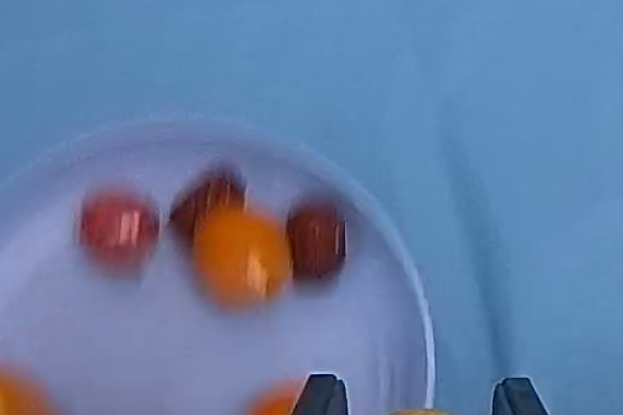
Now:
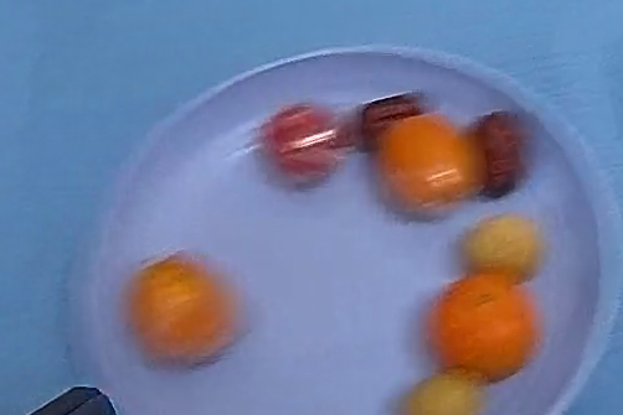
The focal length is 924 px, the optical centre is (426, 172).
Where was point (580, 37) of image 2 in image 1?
[409, 100]
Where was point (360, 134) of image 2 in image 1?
[175, 218]
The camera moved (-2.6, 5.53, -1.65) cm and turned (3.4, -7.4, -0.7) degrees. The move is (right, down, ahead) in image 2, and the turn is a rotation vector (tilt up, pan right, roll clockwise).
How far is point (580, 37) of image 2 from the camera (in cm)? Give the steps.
Same point in image 1: (409, 100)
Lens distortion: small
Without the rotation = (409, 100) rotated by (-3.4, 7.4, 0.7) degrees = (529, 155)
Shift in y = 155 − 37 = 118 px
Pixels from centre = 155 − 172 = -17 px
Depth = (focal length × move down − pixels from centre × move ahead) / shift = (924 × 5.53 − (-17) × (-1.65)) / 118 = (5109.72 − 28.05) / 118 = 5081.67 / 118 = 43.1 cm
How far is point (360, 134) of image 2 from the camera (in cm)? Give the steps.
Same point in image 1: (175, 218)
Lens distortion: too large to triangulate
Depth ≈ 37.8 cm
